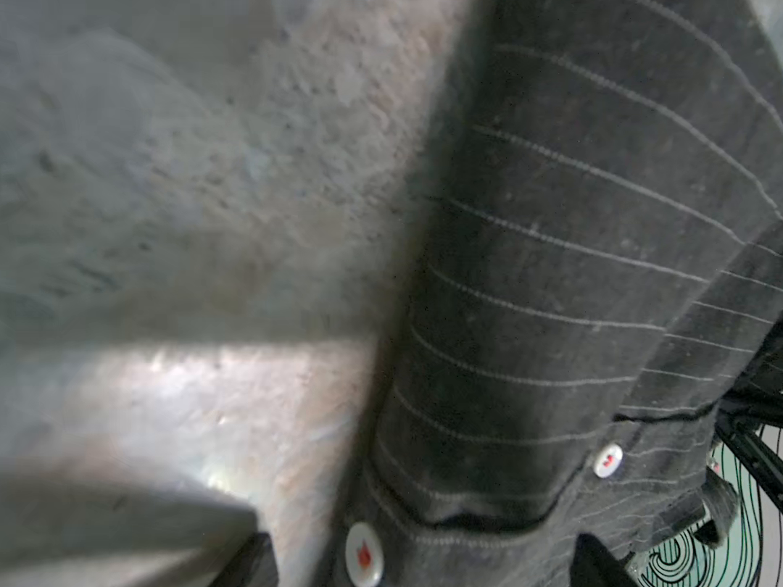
> Approach-axis distance from fingertips to the cloth seen at (648, 208), please. I need it in metres. Return JSON.
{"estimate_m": 0.016}
> How far to the side of the end effector does the cloth seen at (648, 208) lie? I need it in metres. Return JSON. Positive means right.
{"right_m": 0.039}
